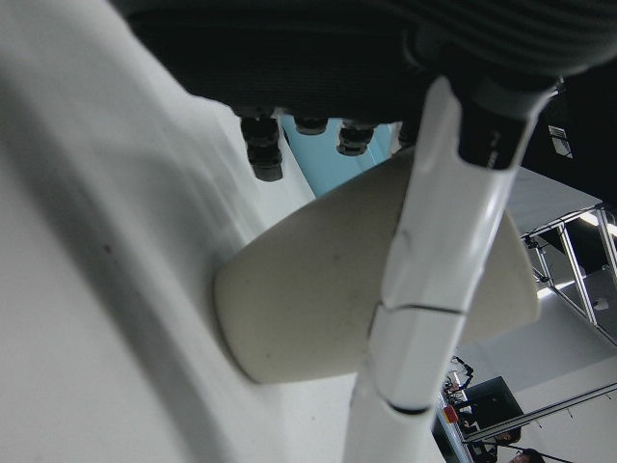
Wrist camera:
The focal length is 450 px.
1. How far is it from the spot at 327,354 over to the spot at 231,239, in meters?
0.086 meters
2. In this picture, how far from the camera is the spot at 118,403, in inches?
4.1 inches
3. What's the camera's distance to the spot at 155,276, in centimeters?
14.4 centimeters
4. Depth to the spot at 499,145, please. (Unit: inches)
3.6 inches
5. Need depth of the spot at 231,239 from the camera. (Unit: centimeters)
22.3 centimeters
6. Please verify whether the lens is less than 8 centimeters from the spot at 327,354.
no
